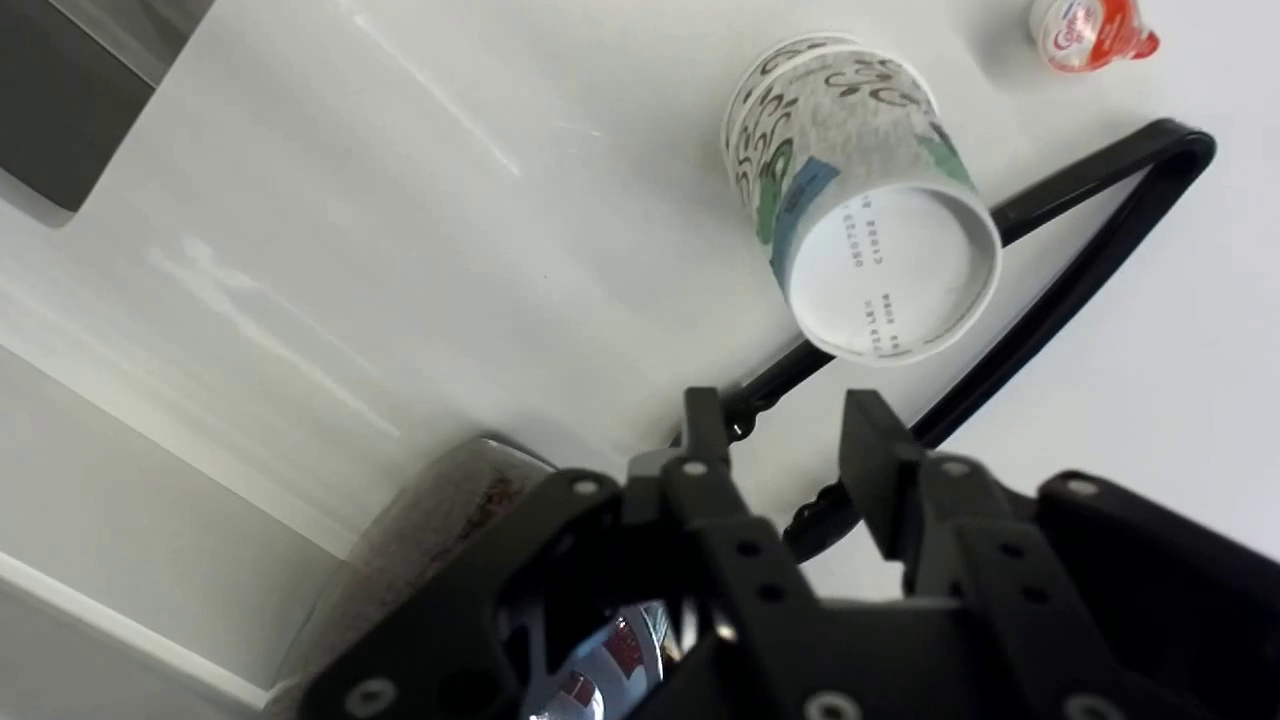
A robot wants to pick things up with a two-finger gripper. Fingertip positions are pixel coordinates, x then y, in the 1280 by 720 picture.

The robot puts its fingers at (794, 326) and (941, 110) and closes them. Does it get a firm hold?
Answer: Yes

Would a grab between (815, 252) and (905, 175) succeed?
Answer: No

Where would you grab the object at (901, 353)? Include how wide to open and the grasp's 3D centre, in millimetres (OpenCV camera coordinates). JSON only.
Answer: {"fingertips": [[745, 275], [995, 150]], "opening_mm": 86, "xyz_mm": [72, -48, 242]}

